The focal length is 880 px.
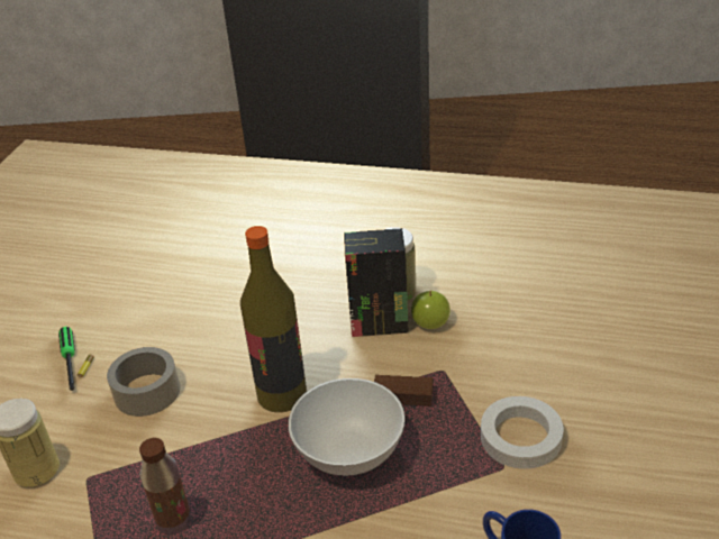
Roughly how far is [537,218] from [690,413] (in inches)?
20.70

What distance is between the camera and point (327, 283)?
1.55 m

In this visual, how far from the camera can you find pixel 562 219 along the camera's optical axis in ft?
5.44

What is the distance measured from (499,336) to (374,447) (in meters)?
0.30

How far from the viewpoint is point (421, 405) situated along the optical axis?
130.1cm

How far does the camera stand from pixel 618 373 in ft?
4.37

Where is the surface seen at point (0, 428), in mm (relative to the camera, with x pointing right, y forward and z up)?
(-465, 1156, -206)

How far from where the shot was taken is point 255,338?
1.23 m

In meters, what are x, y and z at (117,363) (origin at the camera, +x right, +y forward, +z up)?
(-0.366, 1.345, -0.142)

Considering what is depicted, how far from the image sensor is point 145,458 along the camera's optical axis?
1.07m

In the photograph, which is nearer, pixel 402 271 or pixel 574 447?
pixel 574 447

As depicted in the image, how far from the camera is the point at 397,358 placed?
138.5cm

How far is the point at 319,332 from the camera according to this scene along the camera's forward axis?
144.4cm

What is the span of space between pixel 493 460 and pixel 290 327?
0.34 meters

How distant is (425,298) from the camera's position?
140.8 centimetres

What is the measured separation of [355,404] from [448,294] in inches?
12.39

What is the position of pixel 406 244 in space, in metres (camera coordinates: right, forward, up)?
(0.075, 1.426, 0.041)

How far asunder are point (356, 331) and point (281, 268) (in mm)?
235

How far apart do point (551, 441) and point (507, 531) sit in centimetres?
19.3
